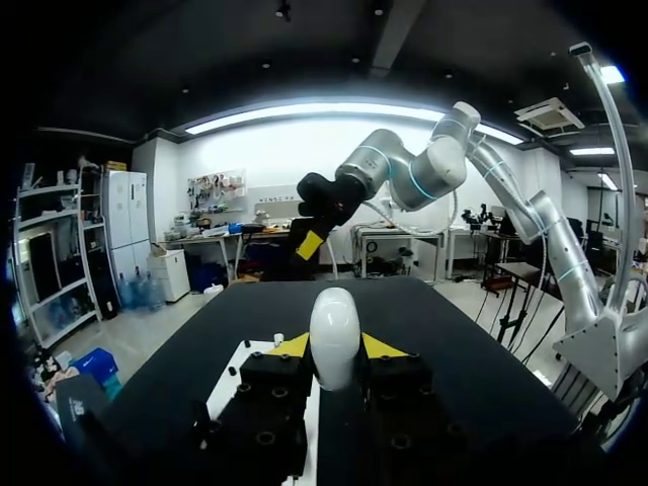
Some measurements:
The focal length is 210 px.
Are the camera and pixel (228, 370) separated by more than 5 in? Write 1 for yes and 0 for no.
1
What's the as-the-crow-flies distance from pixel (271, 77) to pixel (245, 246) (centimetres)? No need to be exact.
Looks like 251 cm.
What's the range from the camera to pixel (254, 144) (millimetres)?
I'd estimate 2851 mm.
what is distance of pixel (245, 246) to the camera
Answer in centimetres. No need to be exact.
Close to 267 cm.
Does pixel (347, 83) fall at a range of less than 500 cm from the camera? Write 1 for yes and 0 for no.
1
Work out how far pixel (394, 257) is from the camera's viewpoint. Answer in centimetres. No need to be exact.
That's 320 cm.
